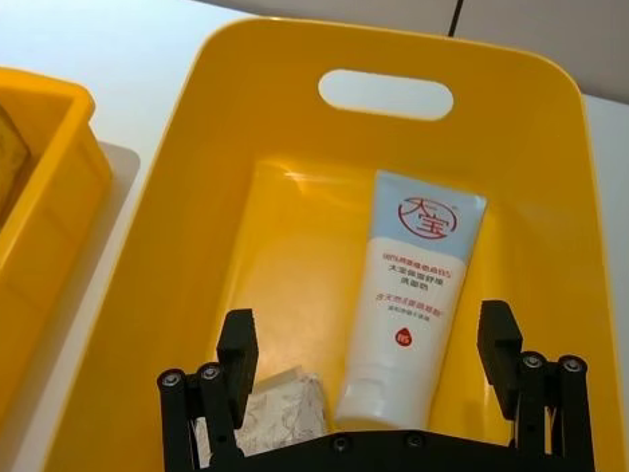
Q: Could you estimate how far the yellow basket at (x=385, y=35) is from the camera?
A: 26.7 centimeters
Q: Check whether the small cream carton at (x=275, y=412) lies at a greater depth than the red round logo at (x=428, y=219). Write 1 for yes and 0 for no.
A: 0
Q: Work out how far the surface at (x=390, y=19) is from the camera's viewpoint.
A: 41.9 centimeters
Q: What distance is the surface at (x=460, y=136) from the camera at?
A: 32.5 centimeters
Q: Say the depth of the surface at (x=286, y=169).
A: 37.0 centimeters
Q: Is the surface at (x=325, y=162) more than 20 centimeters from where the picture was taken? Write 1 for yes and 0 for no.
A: 1
